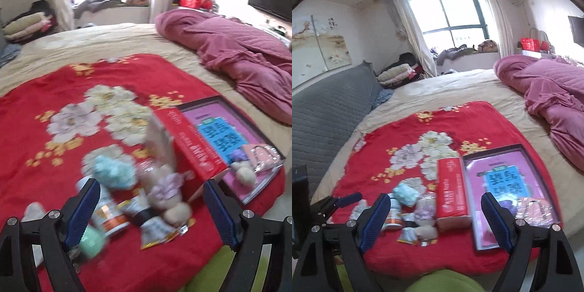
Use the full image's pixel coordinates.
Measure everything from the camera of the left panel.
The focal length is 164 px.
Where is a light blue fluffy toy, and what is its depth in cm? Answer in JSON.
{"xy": [114, 170], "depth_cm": 27.6}
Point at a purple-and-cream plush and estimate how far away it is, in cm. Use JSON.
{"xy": [243, 170], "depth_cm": 29.6}
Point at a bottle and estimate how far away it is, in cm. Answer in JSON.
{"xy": [108, 215], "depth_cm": 22.8}
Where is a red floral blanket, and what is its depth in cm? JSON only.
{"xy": [24, 141], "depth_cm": 34.0}
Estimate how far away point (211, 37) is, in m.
0.746
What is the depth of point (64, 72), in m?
0.539
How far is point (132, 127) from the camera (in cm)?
40.5
